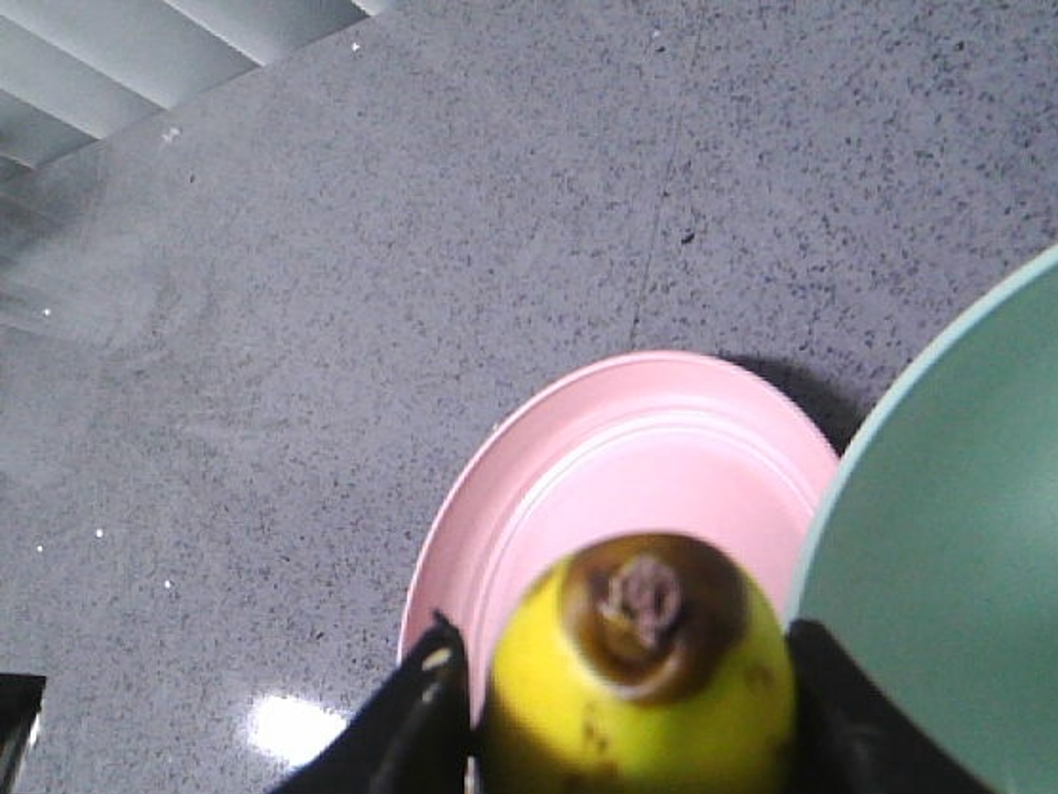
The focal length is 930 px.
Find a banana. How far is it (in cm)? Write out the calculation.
Location: (636, 732)
Endpoints: (483, 708), (789, 758)
Span in the image = sqrt((789 - 483)^2 + (758 - 708)^2) = 310 px
Real span: about 3.2 cm
Depth = focal length * real span / span in the image = 930 * 3.2 / 310 = 9.6 cm
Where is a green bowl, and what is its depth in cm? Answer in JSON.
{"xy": [1013, 553], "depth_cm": 21.7}
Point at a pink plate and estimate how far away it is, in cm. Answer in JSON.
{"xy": [674, 442], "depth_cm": 33.6}
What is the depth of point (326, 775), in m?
0.08
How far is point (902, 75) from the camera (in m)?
0.34
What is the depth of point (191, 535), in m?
0.55
